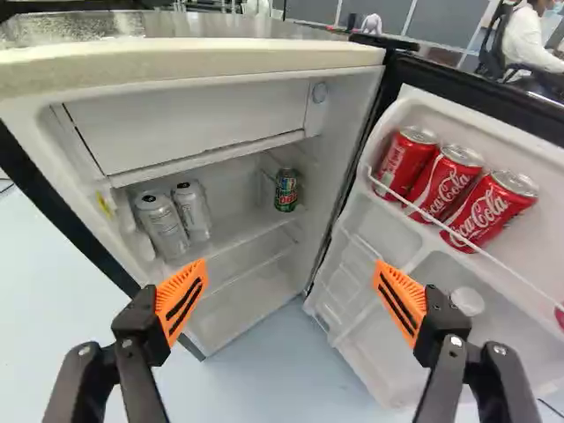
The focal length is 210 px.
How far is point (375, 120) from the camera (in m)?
0.359
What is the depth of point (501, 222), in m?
0.236
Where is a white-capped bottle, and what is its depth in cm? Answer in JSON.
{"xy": [467, 302], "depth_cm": 30.7}
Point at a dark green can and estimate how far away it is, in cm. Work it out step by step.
Position in the image: (286, 189)
Edge pixels: (286, 168), (286, 211)
Size in the image = 211 − 168 = 43 px
Actual size ≈ 11.9 cm
Depth = focal length × actual size ÷ size in the image = 210 × 11.9 ÷ 43 = 58.1 cm
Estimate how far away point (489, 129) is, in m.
0.246
